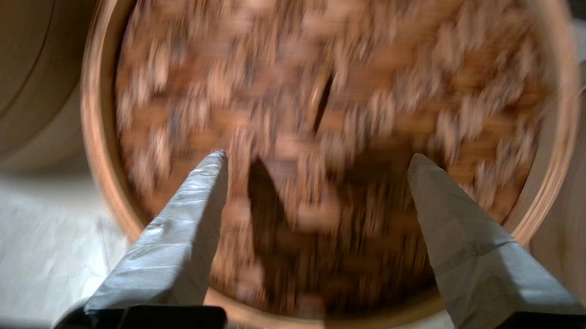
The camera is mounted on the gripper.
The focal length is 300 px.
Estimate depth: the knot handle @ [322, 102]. 6.4 inches
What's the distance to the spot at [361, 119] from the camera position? 6.3 inches
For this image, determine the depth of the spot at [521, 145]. 6.1 inches
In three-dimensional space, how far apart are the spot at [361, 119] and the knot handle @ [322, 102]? 0.9 inches
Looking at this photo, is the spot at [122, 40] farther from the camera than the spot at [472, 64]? yes
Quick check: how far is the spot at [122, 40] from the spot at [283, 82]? 4.1 inches
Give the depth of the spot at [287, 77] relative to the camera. 6.4 inches
